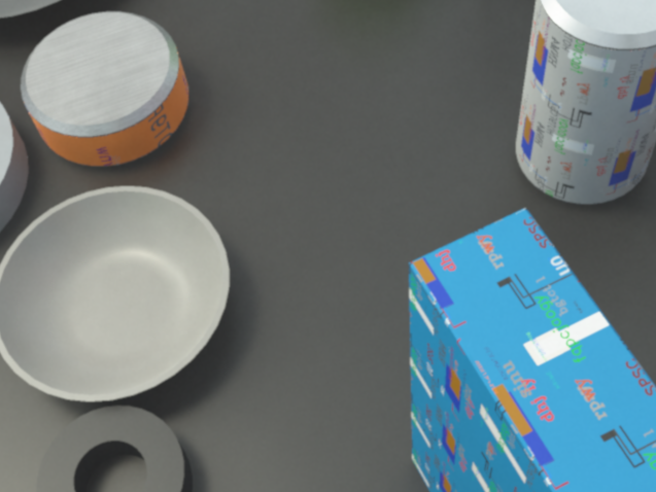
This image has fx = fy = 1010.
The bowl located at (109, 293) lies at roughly 49.3 centimetres from the camera.
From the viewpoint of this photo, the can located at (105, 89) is 51.9 centimetres away.
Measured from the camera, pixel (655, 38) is 39.9 centimetres away.
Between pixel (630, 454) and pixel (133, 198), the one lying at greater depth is pixel (133, 198).
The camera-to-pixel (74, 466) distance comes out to 43.3 centimetres.
